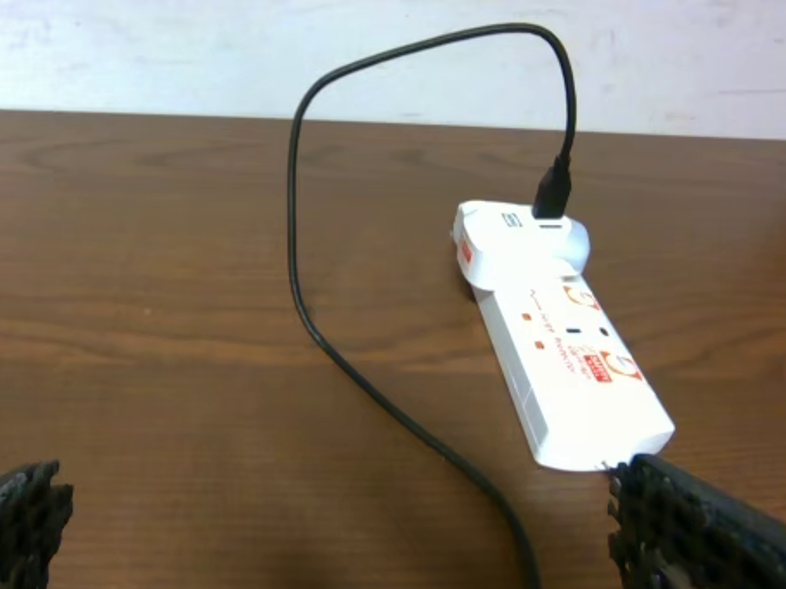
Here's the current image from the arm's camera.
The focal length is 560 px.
> If the black plug near <556, 187> were turned to face away from the charger near <291, 260>, which way would it face in the image, left or right?
right
> Splitting the image down the middle, would the left piece hold more or less of the socket near <563, 375> than the right piece?
less
> A person facing toward the camera: which side of the socket near <563, 375> is the charger near <291, 260> on for them, right or left?
right
